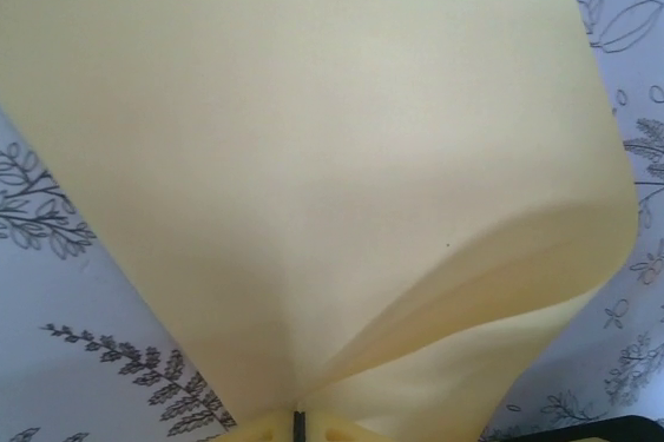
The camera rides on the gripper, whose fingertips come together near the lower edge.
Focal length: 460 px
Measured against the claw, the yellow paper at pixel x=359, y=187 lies right.
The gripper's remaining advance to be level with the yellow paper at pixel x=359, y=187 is 2 cm.
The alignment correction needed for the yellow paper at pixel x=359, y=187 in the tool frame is 1 cm to the right and 5 cm up.
